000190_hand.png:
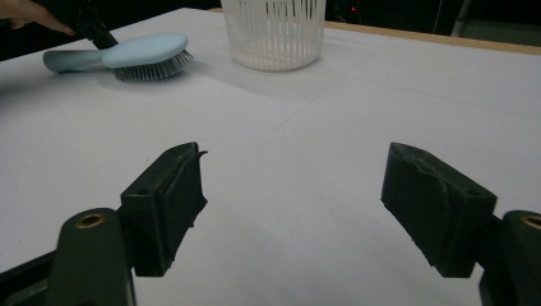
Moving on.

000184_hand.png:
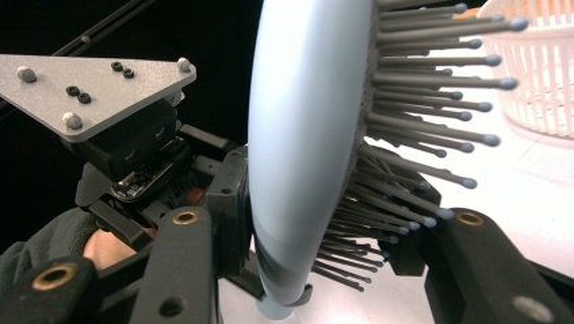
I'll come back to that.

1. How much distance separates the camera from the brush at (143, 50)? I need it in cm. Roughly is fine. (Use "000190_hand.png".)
~34cm
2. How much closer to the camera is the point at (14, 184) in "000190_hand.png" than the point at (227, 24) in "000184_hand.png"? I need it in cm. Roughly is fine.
86cm
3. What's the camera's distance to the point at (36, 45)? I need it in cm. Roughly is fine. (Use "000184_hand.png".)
~81cm
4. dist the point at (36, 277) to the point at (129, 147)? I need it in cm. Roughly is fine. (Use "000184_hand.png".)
~8cm
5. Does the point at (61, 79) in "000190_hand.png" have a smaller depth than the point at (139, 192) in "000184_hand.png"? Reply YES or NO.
NO
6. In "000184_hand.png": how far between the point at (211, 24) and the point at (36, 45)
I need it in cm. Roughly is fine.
~52cm
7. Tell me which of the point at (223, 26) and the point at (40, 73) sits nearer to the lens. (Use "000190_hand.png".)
the point at (40, 73)
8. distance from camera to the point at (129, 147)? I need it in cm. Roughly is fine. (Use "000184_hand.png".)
~13cm
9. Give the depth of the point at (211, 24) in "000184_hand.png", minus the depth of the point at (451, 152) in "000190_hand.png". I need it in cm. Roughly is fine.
85cm
